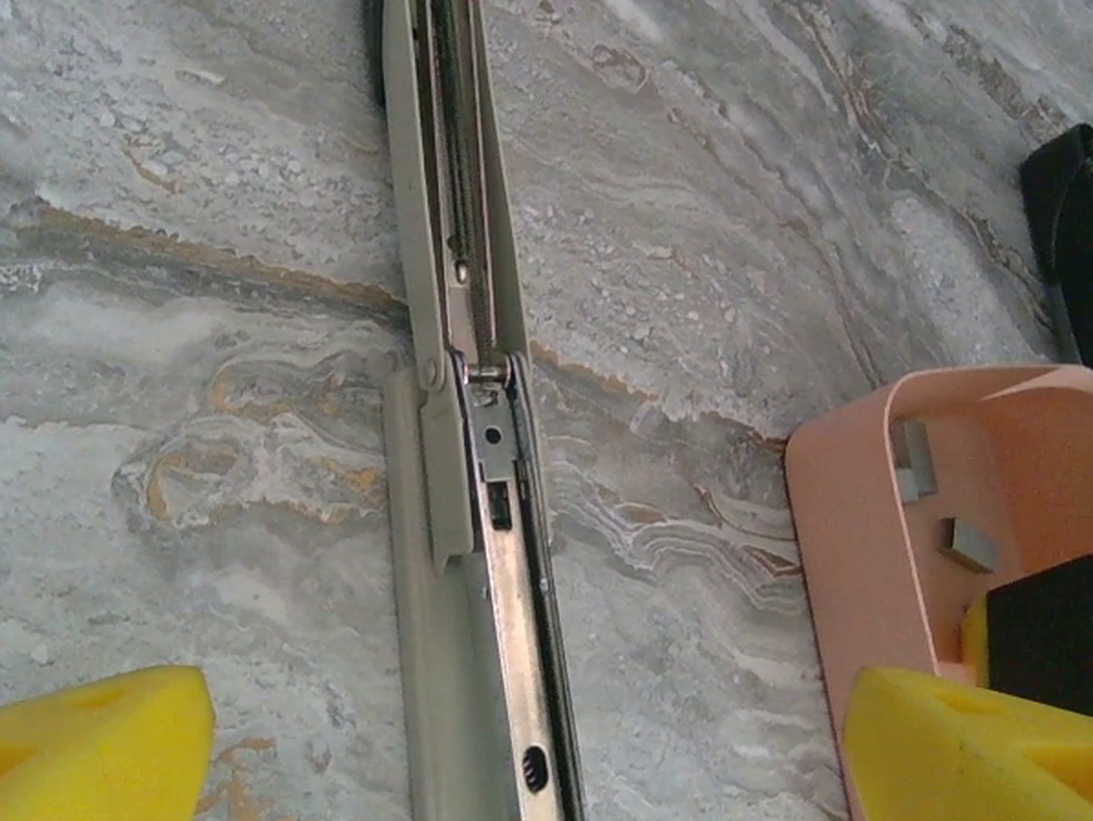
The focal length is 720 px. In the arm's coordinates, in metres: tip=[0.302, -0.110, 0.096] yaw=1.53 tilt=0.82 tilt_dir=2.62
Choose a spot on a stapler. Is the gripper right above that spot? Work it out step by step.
Stapler: at (472, 366)
Where the gripper would land: (367, 676)
Offset right in the image: about 0.013 m
Offset up in the image: about 0.069 m
Image right, in the arm's axes = (cos(yaw), sin(yaw)) = (cos(1.53), sin(1.53)) = (0.041, 0.999)
Image up, in the arm's axes = (-sin(yaw), cos(yaw)) = (-0.999, 0.041)
Move = offset right * image right + offset up * image up = 0.013 * (0.041, 0.999) + 0.069 * (-0.999, 0.041) = (-0.068, 0.016) m
Target = tip + move = (0.302, -0.110) + (-0.068, 0.016) = (0.234, -0.094) m
Distance to move = sqrt((-0.068)^2 + 0.016^2) = 0.070 m
Lined up (within 0.02 m)? 0.070 >= 0.02, so no
